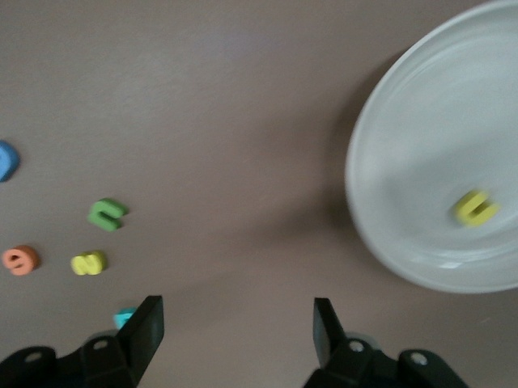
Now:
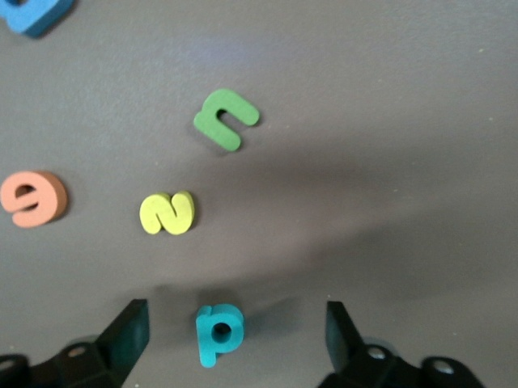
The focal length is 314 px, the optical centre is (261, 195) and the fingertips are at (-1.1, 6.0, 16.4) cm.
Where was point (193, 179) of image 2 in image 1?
[97, 245]
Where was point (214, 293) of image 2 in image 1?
[123, 302]
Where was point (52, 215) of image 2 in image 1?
[31, 269]
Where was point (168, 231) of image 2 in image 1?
[87, 275]
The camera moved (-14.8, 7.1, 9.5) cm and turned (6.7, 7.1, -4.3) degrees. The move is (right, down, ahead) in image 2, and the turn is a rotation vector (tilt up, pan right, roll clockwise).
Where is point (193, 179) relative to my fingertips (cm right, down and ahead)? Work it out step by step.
In image 1: (97, 245)
Lens distortion: small
With the camera's turn undone = (97, 245) rotated by (-6.7, -7.1, 4.3) degrees = (33, 274)
Shift in x = 33 - 193 = -160 px
Pixels from centre = 33 - 261 = -228 px
Depth = (focal length · move right - pixels from centre · move ahead) / shift = (314 · (-14.8) - (-228) · 9.5) / (-160) = (-4647.2 - (-2166)) / (-160) = -2481.2 / (-160) = 15.5 cm
Right of the camera = (x - centre x) · depth / focal length = (193 - 261) · 15.5 / 314 = -3.4 cm
Down from the camera = (y - centre y) · depth / focal length = (179 - 195) · 15.5 / 314 = -0.8 cm
Offset = (right, down, depth) - fingertips = (-3.4, -0.8, 15.5) - (-1.1, 6.0, 16.4) = (-2.3, -6.8, -0.9) cm
Between the fingers? no
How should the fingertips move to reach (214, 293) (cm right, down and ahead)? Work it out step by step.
In image 1: (123, 302)
Lens distortion: small
With the camera's turn undone = (123, 302) rotated by (-6.7, -7.1, 4.3) degrees = (55, 340)
Shift in x = 55 - 214 = -159 px
Pixels from centre = 55 - 261 = -206 px
Depth = (focal length · move right - pixels from centre · move ahead) / shift = (314 · (-14.8) - (-206) · 9.5) / (-159) = (-4647.2 - (-1957)) / (-159) = -2690.2 / (-159) = 16.9 cm
Right of the camera = (x - centre x) · depth / focal length = (214 - 261) · 16.9 / 314 = -2.5 cm
Down from the camera = (y - centre y) · depth / focal length = (293 - 195) · 16.9 / 314 = 5.3 cm
Offset = (right, down, depth) - fingertips = (-2.5, 5.3, 16.9) - (-1.1, 6.0, 16.4) = (-1.4, -0.7, 0.5) cm
Between the fingers? maybe
